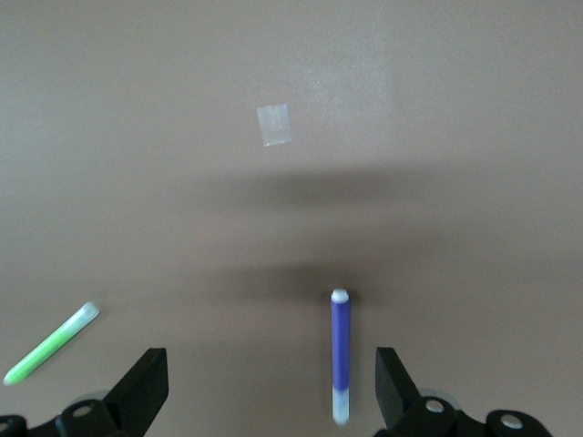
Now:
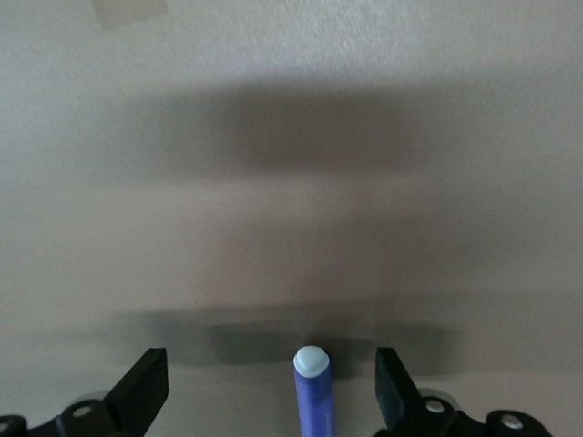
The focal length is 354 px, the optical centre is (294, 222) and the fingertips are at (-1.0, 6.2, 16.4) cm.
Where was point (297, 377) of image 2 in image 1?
[332, 304]
